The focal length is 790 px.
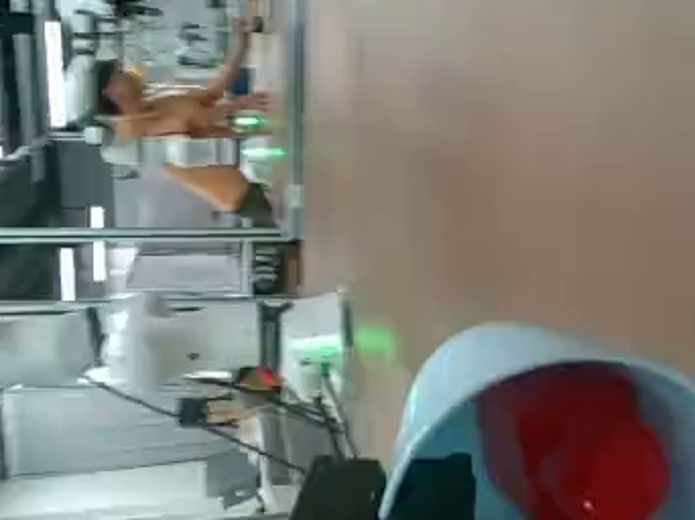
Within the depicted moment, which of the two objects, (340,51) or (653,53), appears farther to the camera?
(340,51)

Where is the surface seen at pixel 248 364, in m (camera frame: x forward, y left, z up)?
(1.264, 0.151, -0.164)

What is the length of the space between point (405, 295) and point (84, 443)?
4.042m

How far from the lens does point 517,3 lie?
56.7 cm

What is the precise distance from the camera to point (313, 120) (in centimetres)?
178.1

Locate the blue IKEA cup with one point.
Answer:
[590, 478]

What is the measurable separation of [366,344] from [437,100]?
0.487m

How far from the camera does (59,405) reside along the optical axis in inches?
176.85

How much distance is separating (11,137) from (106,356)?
3.988m

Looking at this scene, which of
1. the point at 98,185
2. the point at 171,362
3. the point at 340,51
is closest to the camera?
the point at 171,362

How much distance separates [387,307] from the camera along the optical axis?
103.1cm

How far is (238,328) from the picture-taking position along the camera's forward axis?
1.239 m

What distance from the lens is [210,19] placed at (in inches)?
189.31

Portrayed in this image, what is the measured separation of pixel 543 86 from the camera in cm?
52.2

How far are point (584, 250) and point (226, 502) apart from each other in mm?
3873

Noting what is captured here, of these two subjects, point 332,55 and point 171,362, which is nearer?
point 171,362

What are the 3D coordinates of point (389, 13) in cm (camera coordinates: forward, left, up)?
(100.5, -5.5, 31.7)

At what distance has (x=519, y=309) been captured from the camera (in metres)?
0.576
